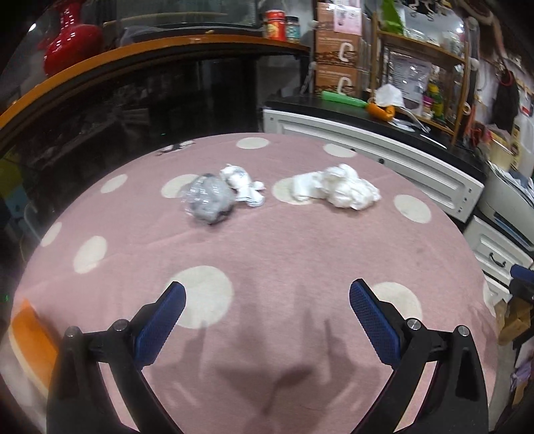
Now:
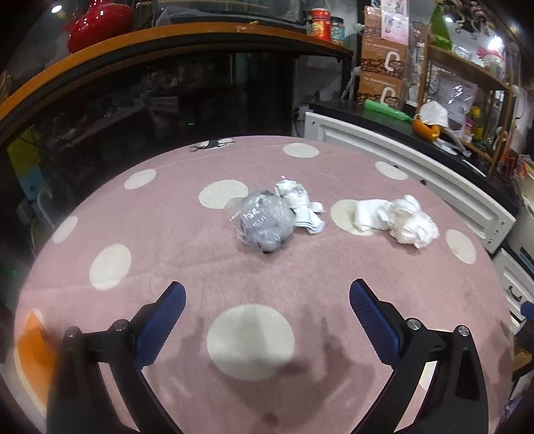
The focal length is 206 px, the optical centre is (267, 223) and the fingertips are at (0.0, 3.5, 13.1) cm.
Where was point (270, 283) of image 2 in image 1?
[213, 248]
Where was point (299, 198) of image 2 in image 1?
[241, 179]
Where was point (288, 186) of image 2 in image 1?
[231, 170]
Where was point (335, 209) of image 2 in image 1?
[277, 186]
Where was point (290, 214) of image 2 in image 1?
[231, 192]
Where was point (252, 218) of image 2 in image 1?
[193, 195]
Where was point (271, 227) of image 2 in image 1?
[211, 201]
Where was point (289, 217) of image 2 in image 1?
[229, 193]
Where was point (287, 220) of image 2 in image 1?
[226, 195]
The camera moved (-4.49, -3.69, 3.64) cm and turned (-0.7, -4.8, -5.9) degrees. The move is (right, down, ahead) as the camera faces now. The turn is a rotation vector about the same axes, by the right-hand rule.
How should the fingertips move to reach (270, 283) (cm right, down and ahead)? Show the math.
Match in image 1: (213, 248)
Lens distortion: small
Corrected for the turn = (213, 248) rotated by (0.7, 4.8, 5.9) degrees = (229, 240)
Disparity in y = 240 - 283 = -43 px
Pixels from centre = 240 - 223 = 17 px
Depth = (focal length × move down - pixels from centre × move ahead) / disparity = (206 × (-3.69) - 17 × 3.64) / (-43) = (-760.14 - 61.88) / (-43) = -822.02 / (-43) = 19.1 cm
Right of the camera ≈ 0.2 cm
Down from the camera ≈ 5.7 cm
From the fingertips = (right, down, depth) - fingertips = (0.2, 5.7, 19.1) - (0.0, 3.5, 13.1) = (0.2, 2.2, 6.0) cm
Between the fingers? no
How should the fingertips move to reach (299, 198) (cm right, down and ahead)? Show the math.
Match in image 1: (241, 179)
Lens distortion: small
Corrected for the turn = (241, 179) rotated by (0.7, 4.8, 5.9) degrees = (263, 175)
Disparity in x = 263 - 299 = -36 px
Pixels from centre = 263 - 267 = -4 px
Depth = (focal length × move right - pixels from centre × move ahead) / disparity = (206 × (-4.49) - (-4) × 3.64) / (-36) = (-924.94 - (-14.56)) / (-36) = -910.38 / (-36) = 25.3 cm
Right of the camera = (x - centre x) × depth / focal length = (299 - 267) × 25.3 / 206 = 3.9 cm
Down from the camera = (y - centre y) × depth / focal length = (198 - 223) × 25.3 / 206 = -3.1 cm
From the fingertips = (right, down, depth) - fingertips = (3.9, -3.1, 25.3) - (0.0, 3.5, 13.1) = (3.9, -6.6, 12.2) cm
Between the fingers? no
